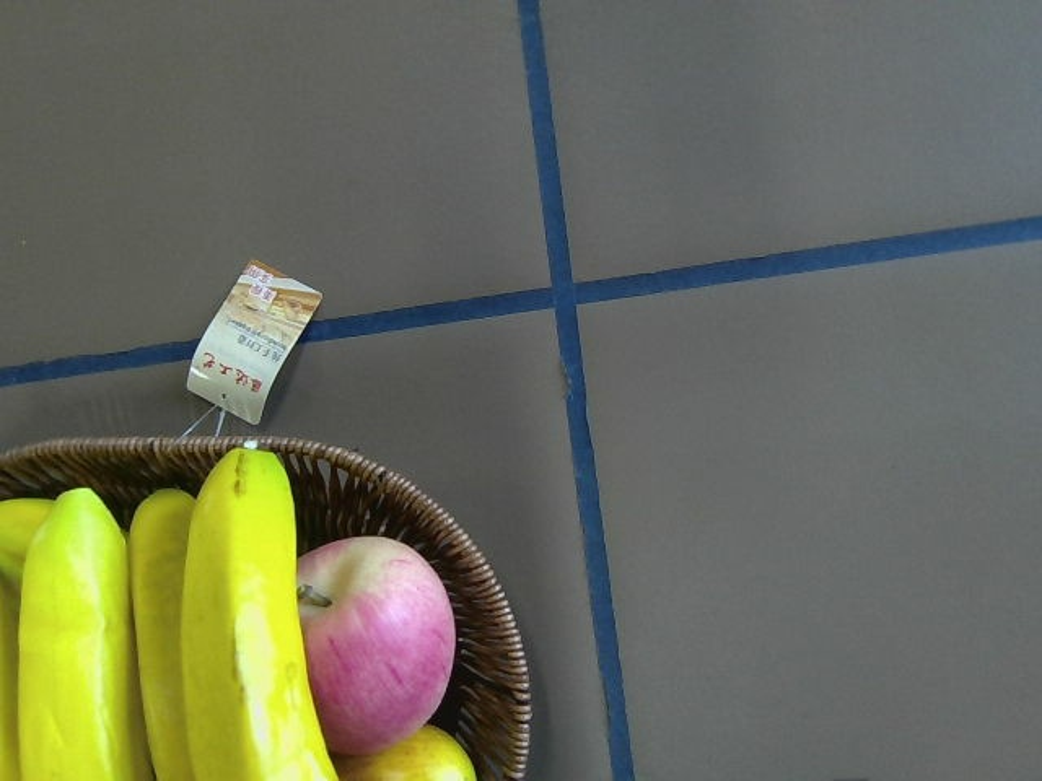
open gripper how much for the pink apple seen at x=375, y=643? 58 mm
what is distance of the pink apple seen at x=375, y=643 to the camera 277 mm
